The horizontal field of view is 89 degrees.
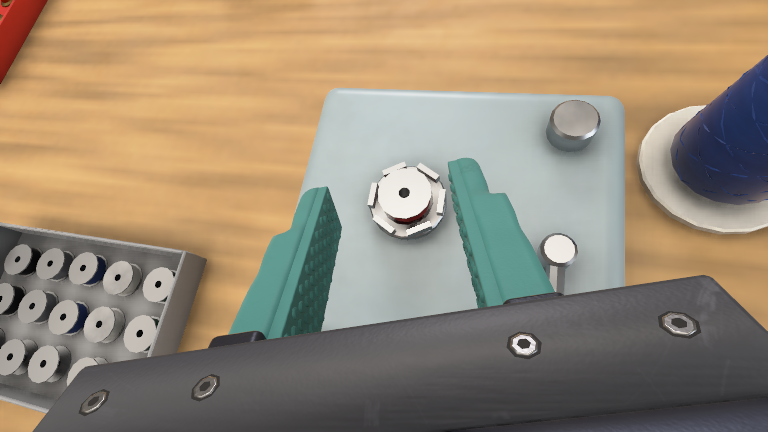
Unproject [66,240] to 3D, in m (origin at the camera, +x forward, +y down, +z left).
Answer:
(0.362, 0.022, 0.290)

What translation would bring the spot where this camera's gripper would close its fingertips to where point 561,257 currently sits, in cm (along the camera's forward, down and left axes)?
(2.4, 2.6, -7.6)

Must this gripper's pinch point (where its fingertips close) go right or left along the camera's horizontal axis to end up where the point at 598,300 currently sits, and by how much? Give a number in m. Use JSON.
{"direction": "right", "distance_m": 0.030}

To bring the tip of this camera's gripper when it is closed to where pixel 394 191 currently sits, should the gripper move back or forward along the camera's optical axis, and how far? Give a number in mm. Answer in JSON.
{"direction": "forward", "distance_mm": 51}

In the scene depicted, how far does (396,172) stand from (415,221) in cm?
2.8

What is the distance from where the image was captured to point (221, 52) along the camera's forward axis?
0.408m

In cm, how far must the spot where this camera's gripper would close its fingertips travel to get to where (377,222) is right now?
5.5

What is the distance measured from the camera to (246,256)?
323 millimetres

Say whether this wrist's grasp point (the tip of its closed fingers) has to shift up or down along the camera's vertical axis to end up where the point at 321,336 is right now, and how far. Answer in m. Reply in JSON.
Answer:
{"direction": "down", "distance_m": 0.028}

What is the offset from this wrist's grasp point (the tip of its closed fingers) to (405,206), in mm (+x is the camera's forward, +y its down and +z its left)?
(47, 3, -8)

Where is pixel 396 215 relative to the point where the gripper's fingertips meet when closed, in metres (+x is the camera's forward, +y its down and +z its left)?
(0.047, 0.007, -0.003)

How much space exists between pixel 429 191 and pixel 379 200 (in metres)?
0.026

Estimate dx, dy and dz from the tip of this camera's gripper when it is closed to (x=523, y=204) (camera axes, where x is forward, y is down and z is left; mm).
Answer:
(53, 2, -69)

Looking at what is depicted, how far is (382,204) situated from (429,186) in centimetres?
2.6

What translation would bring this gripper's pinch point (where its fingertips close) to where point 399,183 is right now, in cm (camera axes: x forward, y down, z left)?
(5.2, -0.9, -0.5)

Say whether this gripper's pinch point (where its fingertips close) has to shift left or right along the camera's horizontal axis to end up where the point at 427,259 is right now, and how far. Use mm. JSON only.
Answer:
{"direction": "right", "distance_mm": 20}

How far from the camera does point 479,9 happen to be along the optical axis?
1.182ft

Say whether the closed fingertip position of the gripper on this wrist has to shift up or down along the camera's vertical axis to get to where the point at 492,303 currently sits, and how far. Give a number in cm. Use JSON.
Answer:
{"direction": "down", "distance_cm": 2.6}

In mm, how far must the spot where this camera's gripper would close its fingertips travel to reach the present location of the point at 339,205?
79

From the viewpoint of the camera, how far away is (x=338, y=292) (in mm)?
209
